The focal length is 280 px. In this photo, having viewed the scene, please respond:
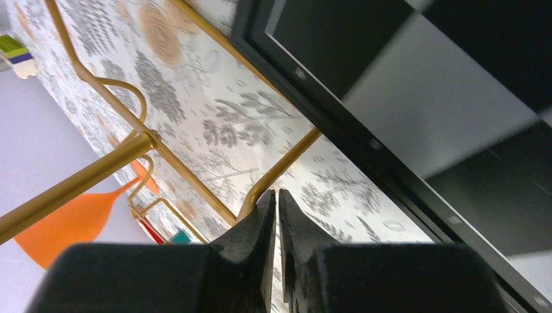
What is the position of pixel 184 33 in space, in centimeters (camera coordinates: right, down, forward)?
(-5.6, -7.5, 16.6)

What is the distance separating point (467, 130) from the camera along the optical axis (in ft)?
0.246

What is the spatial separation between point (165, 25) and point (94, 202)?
1.096ft

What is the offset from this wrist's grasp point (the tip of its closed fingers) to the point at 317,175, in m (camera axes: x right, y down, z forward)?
(0.023, -0.010, 0.010)

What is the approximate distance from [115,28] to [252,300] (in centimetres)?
23.9

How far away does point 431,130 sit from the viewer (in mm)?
82

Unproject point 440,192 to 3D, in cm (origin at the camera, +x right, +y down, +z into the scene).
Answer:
(5.3, 1.1, 9.1)

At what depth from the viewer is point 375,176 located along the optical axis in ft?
0.346

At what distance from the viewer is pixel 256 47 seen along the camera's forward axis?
0.108 meters

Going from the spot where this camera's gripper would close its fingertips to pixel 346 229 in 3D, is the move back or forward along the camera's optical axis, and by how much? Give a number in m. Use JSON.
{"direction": "forward", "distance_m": 0.022}

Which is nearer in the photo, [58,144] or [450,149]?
[450,149]

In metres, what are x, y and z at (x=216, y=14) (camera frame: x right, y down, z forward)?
(-0.031, -0.072, 0.140)

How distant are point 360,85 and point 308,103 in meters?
0.023

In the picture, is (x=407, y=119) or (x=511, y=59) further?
(x=407, y=119)

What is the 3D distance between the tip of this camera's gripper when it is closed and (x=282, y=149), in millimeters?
31

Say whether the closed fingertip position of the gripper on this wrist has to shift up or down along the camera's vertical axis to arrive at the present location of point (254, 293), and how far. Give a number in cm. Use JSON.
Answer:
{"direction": "down", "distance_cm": 1.9}

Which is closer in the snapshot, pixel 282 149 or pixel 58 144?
pixel 282 149

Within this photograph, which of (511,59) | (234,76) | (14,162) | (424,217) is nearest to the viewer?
(511,59)

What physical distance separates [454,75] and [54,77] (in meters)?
0.614

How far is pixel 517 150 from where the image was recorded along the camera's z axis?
0.229 feet

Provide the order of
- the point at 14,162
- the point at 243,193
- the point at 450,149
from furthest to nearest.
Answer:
the point at 14,162 → the point at 243,193 → the point at 450,149

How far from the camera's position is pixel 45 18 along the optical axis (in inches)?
12.79

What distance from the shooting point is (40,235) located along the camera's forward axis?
0.353m

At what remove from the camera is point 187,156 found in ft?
0.914

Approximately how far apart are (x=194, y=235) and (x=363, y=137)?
42.3cm

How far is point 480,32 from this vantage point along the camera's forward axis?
0.203ft

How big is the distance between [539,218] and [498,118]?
0.104 feet
